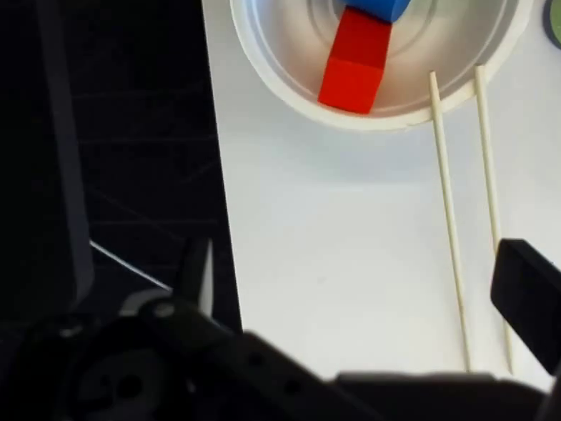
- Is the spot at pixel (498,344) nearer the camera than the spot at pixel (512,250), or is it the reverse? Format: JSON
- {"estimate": "spot at pixel (512,250)"}
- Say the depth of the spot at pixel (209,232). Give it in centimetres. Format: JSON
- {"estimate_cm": 114.2}
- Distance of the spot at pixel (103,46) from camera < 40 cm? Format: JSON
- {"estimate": false}
